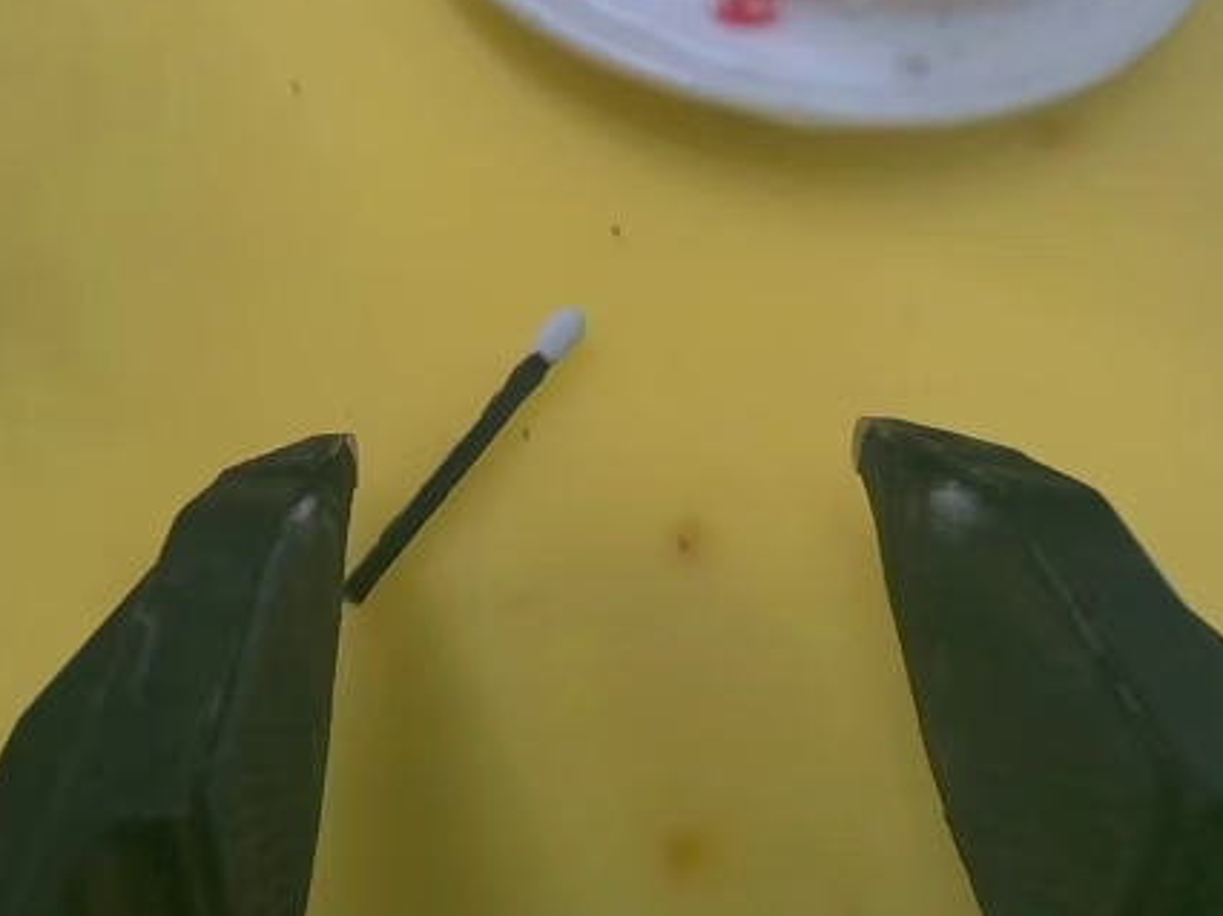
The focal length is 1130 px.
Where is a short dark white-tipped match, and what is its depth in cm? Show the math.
Location: (455, 458)
Edges: (353, 601), (578, 310)
Apparent size = √((578 - 353)² + (601 - 310)²) = 368 px
True size ≈ 3.9 cm
Depth = focal length × true size / apparent size = 1130 × 3.9 / 368 = 12.0 cm
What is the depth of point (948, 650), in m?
0.08
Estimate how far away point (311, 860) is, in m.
0.08
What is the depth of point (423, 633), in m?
0.11
